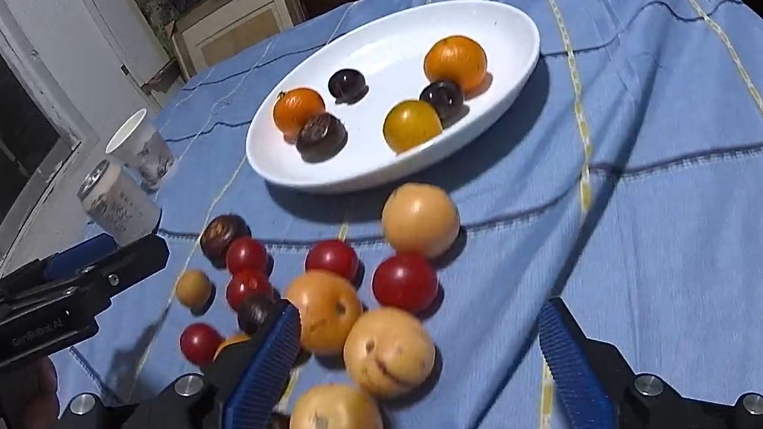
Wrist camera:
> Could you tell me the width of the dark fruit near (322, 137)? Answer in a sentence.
My estimate is 40 millimetres.
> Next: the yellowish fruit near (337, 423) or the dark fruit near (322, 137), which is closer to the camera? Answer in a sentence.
The yellowish fruit is nearer the lens.
